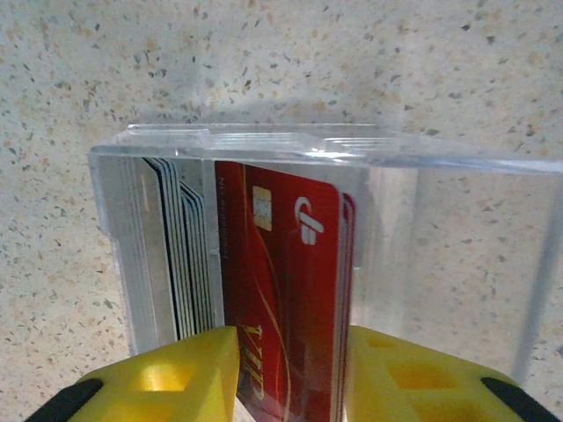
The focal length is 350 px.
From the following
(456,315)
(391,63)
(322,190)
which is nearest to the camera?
(322,190)

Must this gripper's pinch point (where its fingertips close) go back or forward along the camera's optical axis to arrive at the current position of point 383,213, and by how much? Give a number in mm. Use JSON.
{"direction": "forward", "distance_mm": 33}

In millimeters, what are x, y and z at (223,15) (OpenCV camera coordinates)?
(-19, -66, 113)

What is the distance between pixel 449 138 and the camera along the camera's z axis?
0.116 meters

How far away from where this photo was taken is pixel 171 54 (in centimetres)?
11.9

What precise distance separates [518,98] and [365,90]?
0.159 feet

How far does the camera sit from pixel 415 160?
119mm

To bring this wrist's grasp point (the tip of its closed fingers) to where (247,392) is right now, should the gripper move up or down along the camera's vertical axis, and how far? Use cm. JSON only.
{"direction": "down", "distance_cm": 2.0}

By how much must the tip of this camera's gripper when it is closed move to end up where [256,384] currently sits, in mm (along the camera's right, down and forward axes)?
(-9, 16, 9)

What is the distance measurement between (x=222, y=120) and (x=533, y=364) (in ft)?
0.508

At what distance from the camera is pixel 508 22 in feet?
0.339

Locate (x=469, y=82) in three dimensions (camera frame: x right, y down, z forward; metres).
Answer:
(0.060, -0.043, 0.110)

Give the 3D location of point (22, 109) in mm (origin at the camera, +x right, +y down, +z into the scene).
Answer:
(-101, -41, 133)

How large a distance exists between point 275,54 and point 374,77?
0.110 feet

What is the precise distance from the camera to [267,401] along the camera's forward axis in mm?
100

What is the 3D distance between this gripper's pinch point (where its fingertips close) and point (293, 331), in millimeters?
10

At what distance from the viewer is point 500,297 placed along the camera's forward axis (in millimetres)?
130

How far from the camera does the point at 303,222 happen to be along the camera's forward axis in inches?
2.94

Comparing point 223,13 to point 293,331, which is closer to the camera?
point 293,331

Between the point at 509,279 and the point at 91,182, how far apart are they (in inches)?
6.53

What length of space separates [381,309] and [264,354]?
0.061 m

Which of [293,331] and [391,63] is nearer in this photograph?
[293,331]

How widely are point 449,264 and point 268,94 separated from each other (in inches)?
3.58

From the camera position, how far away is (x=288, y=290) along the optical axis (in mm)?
83

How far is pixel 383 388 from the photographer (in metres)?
0.060

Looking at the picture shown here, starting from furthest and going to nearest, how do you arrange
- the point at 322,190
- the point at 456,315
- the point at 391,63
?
the point at 456,315 > the point at 391,63 > the point at 322,190
